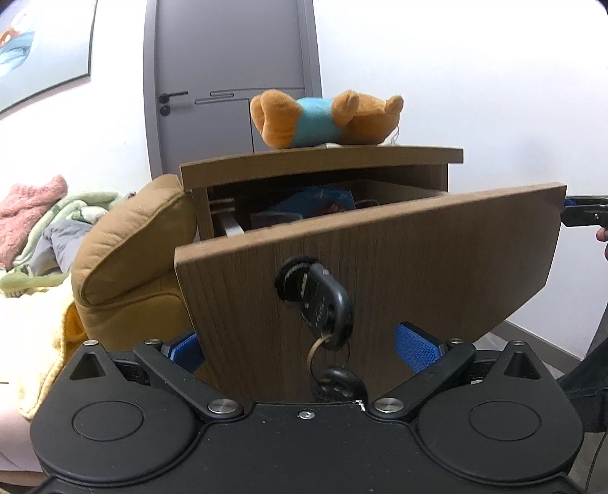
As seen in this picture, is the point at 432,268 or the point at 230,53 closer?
the point at 432,268

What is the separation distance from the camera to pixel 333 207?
42.4 centimetres

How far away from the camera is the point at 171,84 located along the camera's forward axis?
1074 millimetres

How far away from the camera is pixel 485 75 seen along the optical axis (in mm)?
600

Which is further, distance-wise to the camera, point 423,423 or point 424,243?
point 424,243

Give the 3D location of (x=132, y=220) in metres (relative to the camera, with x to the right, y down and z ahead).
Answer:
(-0.164, -0.032, 0.227)

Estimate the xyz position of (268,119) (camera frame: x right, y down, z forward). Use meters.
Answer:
(-0.045, -0.150, 0.289)

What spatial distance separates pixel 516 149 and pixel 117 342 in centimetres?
95.6

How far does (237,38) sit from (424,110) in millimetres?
1033

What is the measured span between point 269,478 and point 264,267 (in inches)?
3.45

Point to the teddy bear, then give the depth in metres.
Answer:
(323, 121), 0.307 metres

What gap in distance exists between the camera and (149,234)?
23.3cm

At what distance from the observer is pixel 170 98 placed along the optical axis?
1096 mm

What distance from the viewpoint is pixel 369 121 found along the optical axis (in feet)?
1.080

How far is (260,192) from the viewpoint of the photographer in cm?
41.3

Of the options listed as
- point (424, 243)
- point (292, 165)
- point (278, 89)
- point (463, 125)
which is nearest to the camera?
point (424, 243)

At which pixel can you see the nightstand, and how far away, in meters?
(323, 163), 0.298 meters

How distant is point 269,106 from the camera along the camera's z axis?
0.276 m

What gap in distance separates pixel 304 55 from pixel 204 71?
0.561 meters
